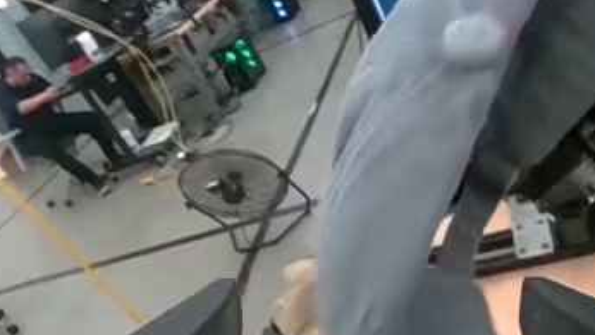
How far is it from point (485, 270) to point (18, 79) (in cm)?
473.4

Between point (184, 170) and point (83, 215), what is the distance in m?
2.292

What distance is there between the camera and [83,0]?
16.621 feet

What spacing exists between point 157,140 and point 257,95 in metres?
1.017

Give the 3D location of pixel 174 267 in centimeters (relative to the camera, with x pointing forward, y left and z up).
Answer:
(332.3, 72.9, -59.7)

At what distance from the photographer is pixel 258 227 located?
3.227 meters

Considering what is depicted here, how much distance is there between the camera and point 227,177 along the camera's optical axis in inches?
115.77

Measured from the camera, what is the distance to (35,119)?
4.838 metres

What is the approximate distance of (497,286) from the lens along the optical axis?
0.767 m

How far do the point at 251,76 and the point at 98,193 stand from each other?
6.128 feet

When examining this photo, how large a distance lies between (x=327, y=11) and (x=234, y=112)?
193.5 centimetres

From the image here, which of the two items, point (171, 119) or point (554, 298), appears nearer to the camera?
point (554, 298)

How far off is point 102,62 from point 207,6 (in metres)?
1.304

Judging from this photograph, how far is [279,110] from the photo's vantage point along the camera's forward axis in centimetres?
470.3

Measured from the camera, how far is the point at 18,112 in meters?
4.733

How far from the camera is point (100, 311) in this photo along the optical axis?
3259 millimetres

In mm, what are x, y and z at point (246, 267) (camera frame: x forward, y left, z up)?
(2910, 263, -525)

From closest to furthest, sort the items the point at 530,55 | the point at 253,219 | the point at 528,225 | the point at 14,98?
the point at 530,55
the point at 528,225
the point at 253,219
the point at 14,98

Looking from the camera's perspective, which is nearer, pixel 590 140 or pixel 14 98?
pixel 590 140

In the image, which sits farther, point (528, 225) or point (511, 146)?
point (528, 225)

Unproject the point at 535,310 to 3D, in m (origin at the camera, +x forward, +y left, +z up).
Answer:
(0.096, -0.042, -0.025)

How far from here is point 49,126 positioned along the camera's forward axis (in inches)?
192.54

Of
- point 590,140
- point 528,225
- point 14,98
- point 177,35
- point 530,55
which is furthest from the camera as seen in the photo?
point 177,35
